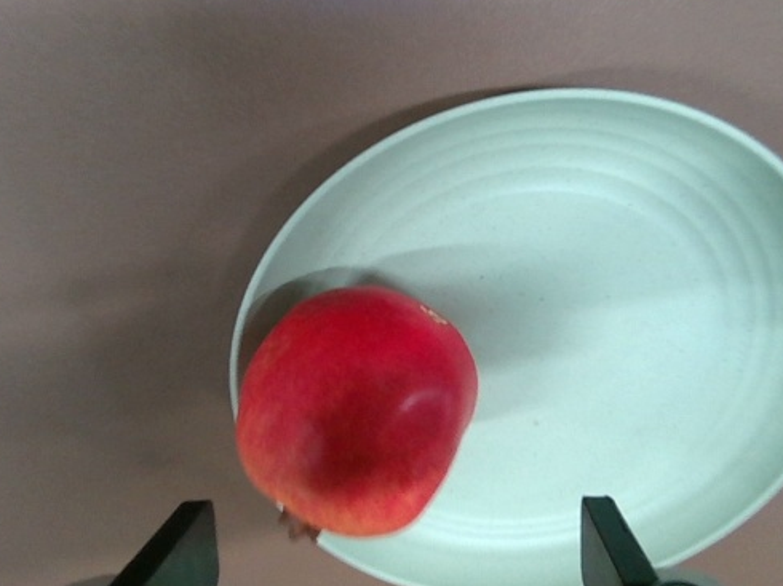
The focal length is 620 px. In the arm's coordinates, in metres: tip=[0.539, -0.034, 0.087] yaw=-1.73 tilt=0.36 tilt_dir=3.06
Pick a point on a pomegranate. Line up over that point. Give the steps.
Pomegranate: at (357, 403)
Going straight down, the gripper lands at: (400, 464)
Offset right in the picture ≈ -0.011 m
Offset up in the picture ≈ 0.020 m
Picture right, in the arm's axes = (cos(yaw), sin(yaw)) = (cos(-1.73), sin(-1.73)) = (-0.159, -0.987)
Picture up, in the arm's axes = (-sin(yaw), cos(yaw)) = (0.987, -0.159)
Move = offset right * picture right + offset up * picture up = -0.011 * (-0.159, -0.987) + 0.020 * (0.987, -0.159) = (0.021, 0.008) m
Target = tip + move = (0.539, -0.034) + (0.021, 0.008) = (0.560, -0.026) m
Distance to move = sqrt(0.021^2 + 0.008^2) = 0.022 m
Lined up to begin with (within 0.02 m)? 0.022 >= 0.02, so no
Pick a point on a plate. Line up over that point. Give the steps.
Plate: at (639, 275)
Going straight down, the gripper lands at: (400, 464)
Offset right in the picture ≈ 0.088 m
Offset up in the picture ≈ 0.027 m
Picture right, in the arm's axes = (cos(yaw), sin(yaw)) = (cos(-1.73), sin(-1.73)) = (-0.159, -0.987)
Picture up, in the arm's axes = (-sin(yaw), cos(yaw)) = (0.987, -0.159)
Move = offset right * picture right + offset up * picture up = 0.088 * (-0.159, -0.987) + 0.027 * (0.987, -0.159) = (0.013, -0.091) m
Target = tip + move = (0.539, -0.034) + (0.013, -0.091) = (0.552, -0.125) m
Distance to move = sqrt(0.013^2 + (-0.091)^2) = 0.092 m
Lined up to begin with (within 0.02 m)? 0.092 >= 0.02, so no
